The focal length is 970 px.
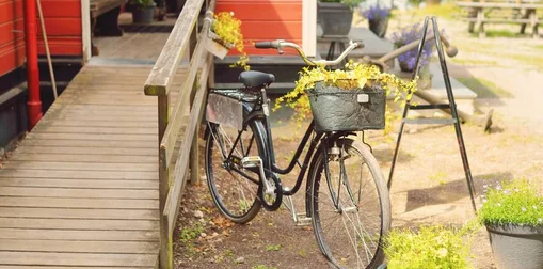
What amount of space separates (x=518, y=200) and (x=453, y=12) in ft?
66.6

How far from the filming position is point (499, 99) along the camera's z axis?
11927mm

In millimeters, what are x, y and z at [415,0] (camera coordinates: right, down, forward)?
(4649, -4322, 31302)

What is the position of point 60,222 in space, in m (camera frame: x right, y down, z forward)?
(-1.22, 0.51, 5.63)

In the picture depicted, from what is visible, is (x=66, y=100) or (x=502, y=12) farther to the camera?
(x=502, y=12)

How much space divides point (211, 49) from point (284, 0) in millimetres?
1918

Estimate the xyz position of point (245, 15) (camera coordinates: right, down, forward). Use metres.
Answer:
(-0.24, -1.11, 9.09)

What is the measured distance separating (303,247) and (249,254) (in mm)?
361

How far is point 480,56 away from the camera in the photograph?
16.5m

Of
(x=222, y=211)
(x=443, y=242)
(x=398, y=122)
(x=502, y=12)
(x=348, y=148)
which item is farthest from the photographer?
(x=502, y=12)

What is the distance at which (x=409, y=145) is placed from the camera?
9275 millimetres

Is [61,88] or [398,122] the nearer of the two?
[61,88]

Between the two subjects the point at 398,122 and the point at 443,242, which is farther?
the point at 398,122

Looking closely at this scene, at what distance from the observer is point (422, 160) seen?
8658 millimetres

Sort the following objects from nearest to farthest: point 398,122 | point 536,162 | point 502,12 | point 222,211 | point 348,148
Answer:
point 348,148, point 222,211, point 536,162, point 398,122, point 502,12

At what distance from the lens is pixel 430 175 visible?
8.12 m

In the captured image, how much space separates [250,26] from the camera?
9107mm

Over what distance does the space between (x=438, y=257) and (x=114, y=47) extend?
5.96 meters

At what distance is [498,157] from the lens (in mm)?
8751

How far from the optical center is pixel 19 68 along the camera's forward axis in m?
8.16

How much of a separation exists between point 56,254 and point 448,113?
5.70 meters

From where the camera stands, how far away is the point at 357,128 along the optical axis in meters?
5.09

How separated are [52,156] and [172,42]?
149 cm
